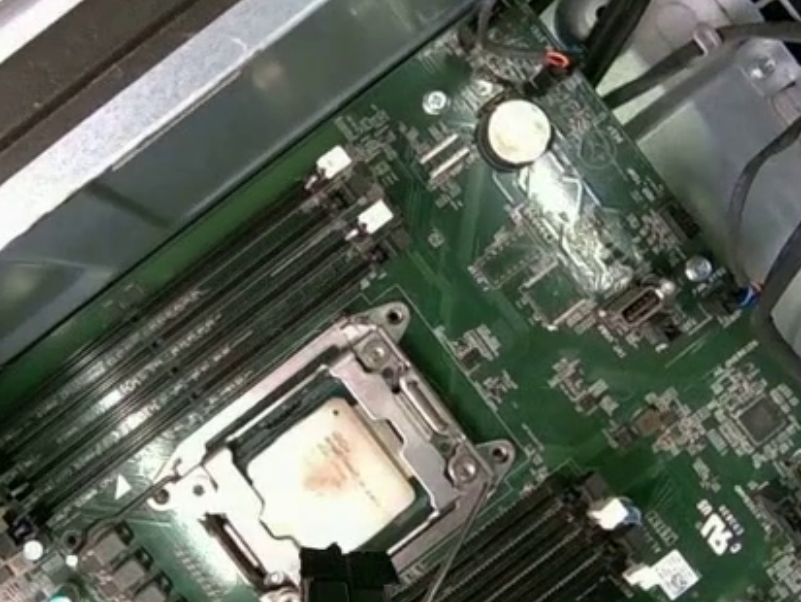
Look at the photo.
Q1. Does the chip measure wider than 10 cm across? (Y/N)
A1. N

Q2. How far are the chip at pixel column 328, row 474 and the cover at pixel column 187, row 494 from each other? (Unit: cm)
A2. 4.5 cm

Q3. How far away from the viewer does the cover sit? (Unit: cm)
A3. 24.2 cm

